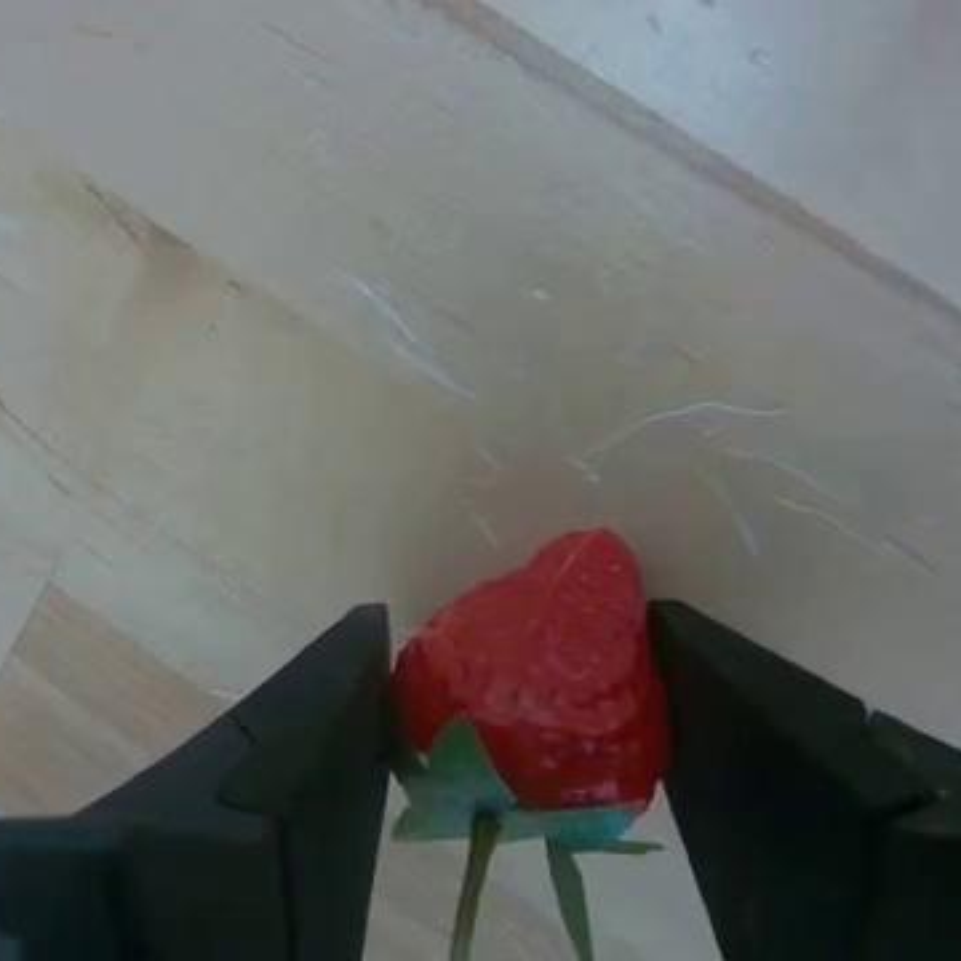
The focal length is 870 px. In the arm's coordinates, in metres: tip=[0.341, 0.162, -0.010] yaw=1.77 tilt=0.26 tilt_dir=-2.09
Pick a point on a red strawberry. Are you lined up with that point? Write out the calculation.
Red strawberry: pixel (532, 668)
Spot straight below the gripper: (519, 632)
Offset right in the picture: about 0.004 m
Offset up in the picture: about 0.002 m
Picture right, in the arm's axes = (cos(yaw), sin(yaw)) = (cos(1.77), sin(1.77)) = (-0.198, 0.980)
Picture up, in the arm's axes = (-sin(yaw), cos(yaw)) = (-0.980, -0.198)
Move = offset right * picture right + offset up * picture up = 0.004 * (-0.198, 0.980) + 0.002 * (-0.980, -0.198) = (-0.003, 0.004) m
New position = tip + move = (0.341, 0.162) + (-0.003, 0.004) = (0.338, 0.166) m
Distance to move = sqrt((-0.003)^2 + 0.004^2) = 0.005 m
Lined up (within 0.02 m)? 0.005 < 0.02, so yes
